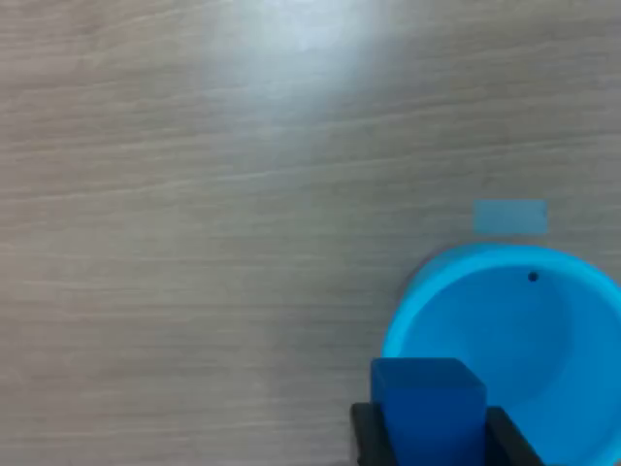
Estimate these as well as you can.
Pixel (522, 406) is 1.7 centimetres above the work surface.
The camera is 29.9 centimetres above the work surface.
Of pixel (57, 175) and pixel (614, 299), pixel (57, 175) is lower.
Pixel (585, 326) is 3.3 centimetres above the work surface.
